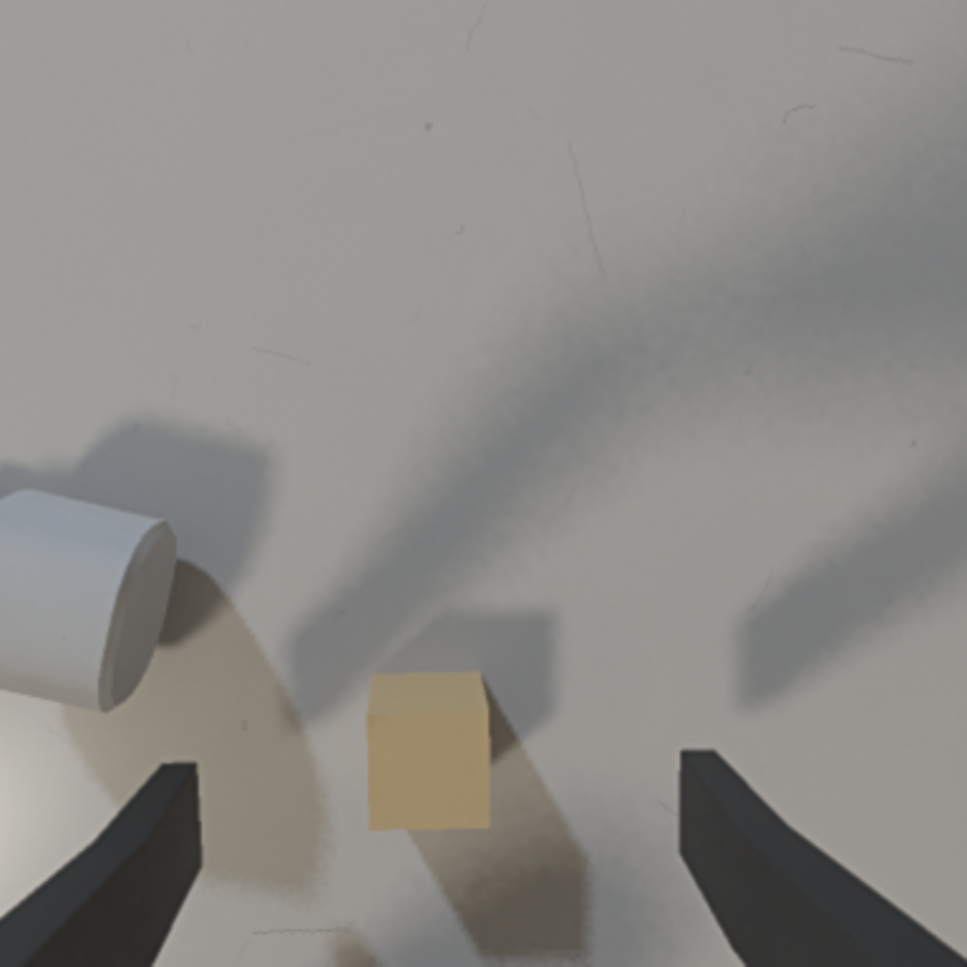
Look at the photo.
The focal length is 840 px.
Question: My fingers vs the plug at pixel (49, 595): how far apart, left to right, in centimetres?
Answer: The lateral offset of the plug at pixel (49, 595) from the gripper fingertips is 7.3 cm to the left.

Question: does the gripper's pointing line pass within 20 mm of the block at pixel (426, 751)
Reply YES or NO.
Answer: YES

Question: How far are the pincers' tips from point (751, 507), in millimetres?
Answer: The distance separating point (751, 507) from the fingertips is 97 mm.

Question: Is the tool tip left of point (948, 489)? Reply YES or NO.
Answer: YES

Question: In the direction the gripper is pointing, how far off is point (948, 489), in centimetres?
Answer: Along the gripper's pointing direction, point (948, 489) lies ahead of the fingertips by 3.2 cm.

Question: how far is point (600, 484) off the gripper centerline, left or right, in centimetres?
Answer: The TCP must translate sideways to align with point (600, 484), by 3.7 cm to the right.

